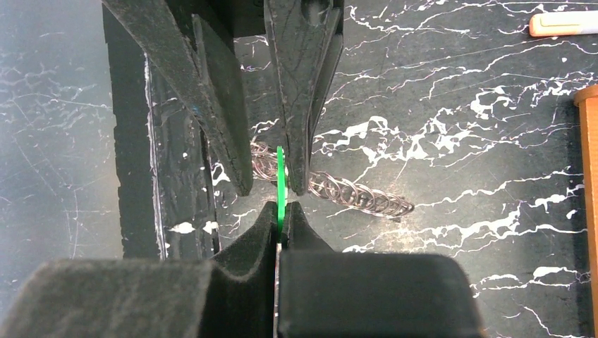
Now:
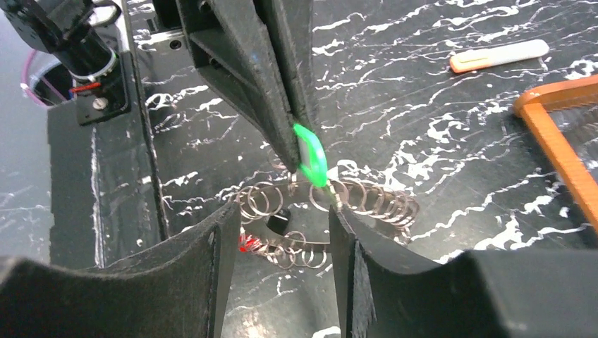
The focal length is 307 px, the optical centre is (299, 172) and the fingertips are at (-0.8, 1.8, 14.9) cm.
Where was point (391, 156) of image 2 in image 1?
[424, 122]
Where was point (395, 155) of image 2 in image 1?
[429, 122]
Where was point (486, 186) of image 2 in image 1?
[507, 173]
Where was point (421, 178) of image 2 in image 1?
[446, 151]
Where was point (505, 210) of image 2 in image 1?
[515, 199]
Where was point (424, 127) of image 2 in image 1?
[469, 97]
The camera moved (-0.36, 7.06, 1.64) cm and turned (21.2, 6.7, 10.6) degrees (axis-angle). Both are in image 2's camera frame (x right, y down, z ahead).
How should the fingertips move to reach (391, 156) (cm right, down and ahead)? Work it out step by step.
Same point in image 1: (424, 122)
Lens distortion: small
With the camera's turn undone = (424, 122) rotated by (-21.2, -6.7, -10.6) degrees = (383, 218)
Shift in y = 218 - 156 = 62 px
Pixels from centre = 218 - 172 = 46 px
Depth = (focal length · move down - pixels from centre · move ahead) / shift = (307 · 7.06 - 46 · 1.64) / 62 = (2167.42 - 75.44) / 62 = 2091.98 / 62 = 33.7 cm
Right of the camera = (x - centre x) · depth / focal length = (391 - 299) · 33.7 / 307 = 10.1 cm
Down from the camera = (y - centre y) · depth / focal length = (156 - 172) · 33.7 / 307 = -1.8 cm
Offset = (right, down, depth) - fingertips = (10.1, -1.8, 33.7) - (-0.8, 1.8, 14.9) = (10.9, -3.6, 18.8) cm
Would closing now pinch that exact spot? no
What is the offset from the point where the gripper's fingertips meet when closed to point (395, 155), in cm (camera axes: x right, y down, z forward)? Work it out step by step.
Same point in image 1: (429, 122)
Lens distortion: small
With the camera's turn undone = (429, 122) rotated by (-21.2, -6.7, -10.6) degrees = (387, 217)
Shift in y = 217 - 155 = 62 px
Pixels from centre = 217 - 172 = 45 px
Depth = (focal length · move down - pixels from centre · move ahead) / shift = (307 · 7.06 - 45 · 1.64) / 62 = (2167.42 - 73.8) / 62 = 2093.62 / 62 = 33.8 cm
Right of the camera = (x - centre x) · depth / focal length = (395 - 299) · 33.8 / 307 = 10.6 cm
Down from the camera = (y - centre y) · depth / focal length = (155 - 172) · 33.8 / 307 = -1.9 cm
Offset = (right, down, depth) - fingertips = (10.6, -1.9, 33.8) - (-0.8, 1.8, 14.9) = (11.4, -3.7, 18.9) cm
Would closing now pinch that exact spot? no
